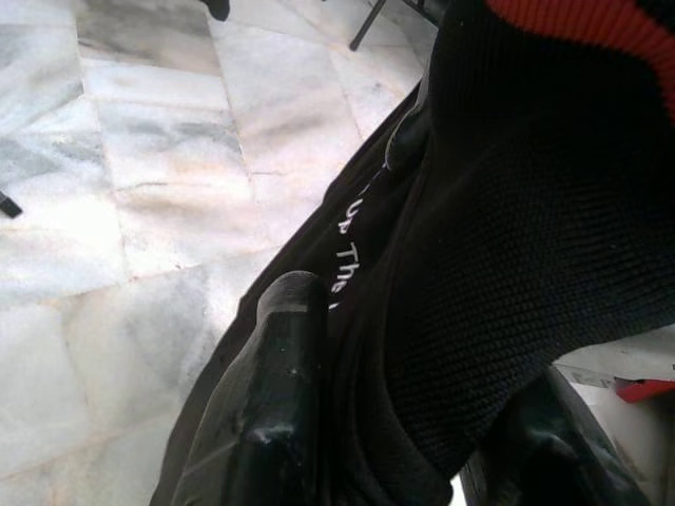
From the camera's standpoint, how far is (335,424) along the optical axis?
6.4 centimetres

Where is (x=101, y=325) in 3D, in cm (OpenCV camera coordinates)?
(-41.2, 12.2, 73.4)

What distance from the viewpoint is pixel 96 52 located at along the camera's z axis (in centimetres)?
97.6

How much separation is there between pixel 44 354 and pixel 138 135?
1.578ft

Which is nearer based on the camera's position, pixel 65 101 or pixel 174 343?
pixel 174 343

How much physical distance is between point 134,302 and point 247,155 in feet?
1.355

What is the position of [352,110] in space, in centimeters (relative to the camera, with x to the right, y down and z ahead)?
(3.6, -39.4, 115.6)

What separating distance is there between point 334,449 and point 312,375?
0.012 meters

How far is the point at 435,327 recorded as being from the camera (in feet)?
0.191

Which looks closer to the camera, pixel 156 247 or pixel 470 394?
pixel 470 394

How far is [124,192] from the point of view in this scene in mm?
852

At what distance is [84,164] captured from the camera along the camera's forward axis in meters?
0.851

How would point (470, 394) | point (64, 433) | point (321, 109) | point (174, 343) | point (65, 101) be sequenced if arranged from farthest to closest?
point (321, 109)
point (65, 101)
point (174, 343)
point (64, 433)
point (470, 394)

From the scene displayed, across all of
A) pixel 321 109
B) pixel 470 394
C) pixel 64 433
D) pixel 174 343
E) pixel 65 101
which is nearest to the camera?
pixel 470 394

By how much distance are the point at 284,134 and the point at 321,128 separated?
104mm

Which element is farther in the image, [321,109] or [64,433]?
[321,109]

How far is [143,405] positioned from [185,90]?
27.91 inches

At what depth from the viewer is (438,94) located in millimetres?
78

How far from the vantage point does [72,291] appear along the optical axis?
29.18 inches

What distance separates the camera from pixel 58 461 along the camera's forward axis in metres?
0.637

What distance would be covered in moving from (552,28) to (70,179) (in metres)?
0.958

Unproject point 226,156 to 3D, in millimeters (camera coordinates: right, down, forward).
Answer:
(-257, -223, 964)

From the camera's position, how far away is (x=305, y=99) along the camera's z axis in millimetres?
1117
